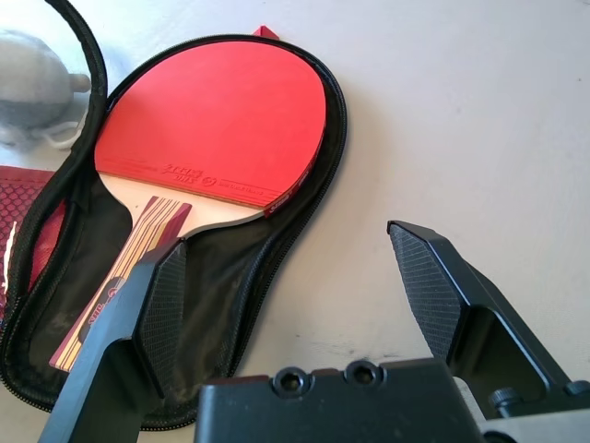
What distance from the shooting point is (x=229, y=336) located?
0.17 m

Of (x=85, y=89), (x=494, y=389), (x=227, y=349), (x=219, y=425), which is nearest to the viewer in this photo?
(x=219, y=425)

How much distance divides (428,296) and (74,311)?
177 millimetres

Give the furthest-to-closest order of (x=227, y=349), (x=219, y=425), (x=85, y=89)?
(x=85, y=89), (x=227, y=349), (x=219, y=425)

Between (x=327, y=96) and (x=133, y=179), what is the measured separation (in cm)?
12.8

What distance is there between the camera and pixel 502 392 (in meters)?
0.07

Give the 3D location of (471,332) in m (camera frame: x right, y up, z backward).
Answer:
(0.043, -0.026, -0.084)

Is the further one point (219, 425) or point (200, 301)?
point (200, 301)

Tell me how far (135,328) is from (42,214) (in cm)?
16.3

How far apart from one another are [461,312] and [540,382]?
0.02 meters

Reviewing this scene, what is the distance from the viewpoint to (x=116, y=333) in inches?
3.14

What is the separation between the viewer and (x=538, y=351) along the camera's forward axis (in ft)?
0.23

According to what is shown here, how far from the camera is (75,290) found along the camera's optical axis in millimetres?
194

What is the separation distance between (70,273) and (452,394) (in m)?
0.20

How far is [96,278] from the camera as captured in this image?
19.5 cm

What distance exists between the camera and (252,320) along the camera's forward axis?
0.18 m

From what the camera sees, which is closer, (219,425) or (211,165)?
(219,425)

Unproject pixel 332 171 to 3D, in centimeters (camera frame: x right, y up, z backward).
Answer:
(2.4, 2.8, -20.6)

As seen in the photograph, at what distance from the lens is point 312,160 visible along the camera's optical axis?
0.20 meters

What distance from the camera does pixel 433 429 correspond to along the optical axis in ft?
0.18

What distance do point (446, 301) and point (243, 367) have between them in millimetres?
112

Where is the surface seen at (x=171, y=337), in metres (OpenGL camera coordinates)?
(-0.033, -0.033, -0.102)
